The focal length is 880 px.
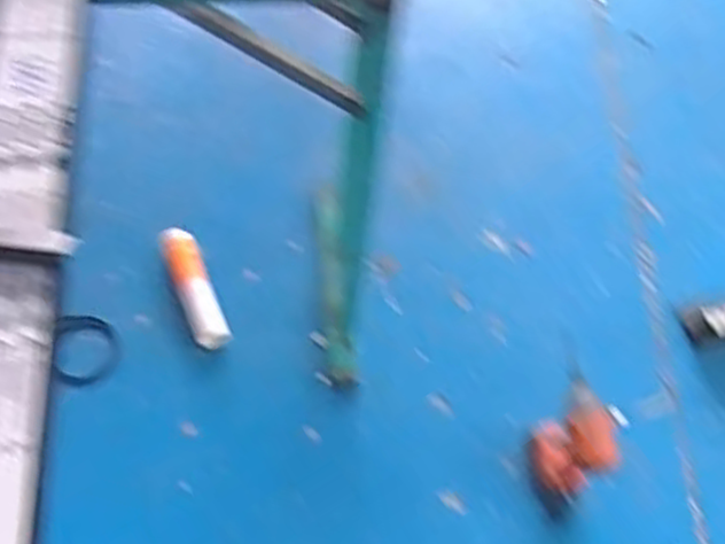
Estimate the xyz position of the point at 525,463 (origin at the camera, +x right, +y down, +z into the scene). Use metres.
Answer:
(0.267, 0.313, 1.448)

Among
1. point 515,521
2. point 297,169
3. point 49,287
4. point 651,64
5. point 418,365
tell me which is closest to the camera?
point 49,287

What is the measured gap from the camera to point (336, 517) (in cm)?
144.7

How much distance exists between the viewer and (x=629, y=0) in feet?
6.539

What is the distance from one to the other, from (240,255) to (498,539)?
674mm

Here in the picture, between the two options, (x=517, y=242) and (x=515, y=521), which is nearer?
(x=515, y=521)

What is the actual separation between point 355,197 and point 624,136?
0.591 m

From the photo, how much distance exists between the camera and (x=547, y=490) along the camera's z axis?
1.423 meters

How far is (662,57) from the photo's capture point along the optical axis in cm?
190.8

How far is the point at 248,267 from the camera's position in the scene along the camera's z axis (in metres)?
1.613

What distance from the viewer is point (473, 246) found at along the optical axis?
1659mm

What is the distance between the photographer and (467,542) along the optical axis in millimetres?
1408

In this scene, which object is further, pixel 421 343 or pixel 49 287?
pixel 421 343

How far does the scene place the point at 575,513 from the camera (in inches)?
55.01

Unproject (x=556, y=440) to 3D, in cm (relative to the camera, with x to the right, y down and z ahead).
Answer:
(31.2, 27.0, 142.3)

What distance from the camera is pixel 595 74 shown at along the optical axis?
188.5 centimetres

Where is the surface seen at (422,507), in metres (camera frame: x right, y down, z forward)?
(0.098, 0.384, 1.438)

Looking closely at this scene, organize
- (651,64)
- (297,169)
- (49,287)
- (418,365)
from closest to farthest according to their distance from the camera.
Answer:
(49,287), (418,365), (297,169), (651,64)

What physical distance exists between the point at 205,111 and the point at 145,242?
1.223 ft

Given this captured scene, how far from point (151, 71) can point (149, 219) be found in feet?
1.275

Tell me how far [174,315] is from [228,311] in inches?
3.76

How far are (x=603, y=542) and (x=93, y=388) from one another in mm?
870
